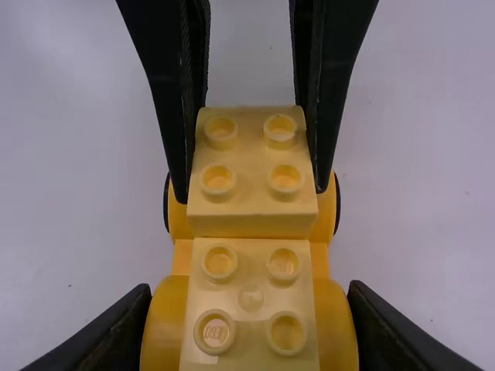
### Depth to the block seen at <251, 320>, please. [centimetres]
7.2 centimetres.

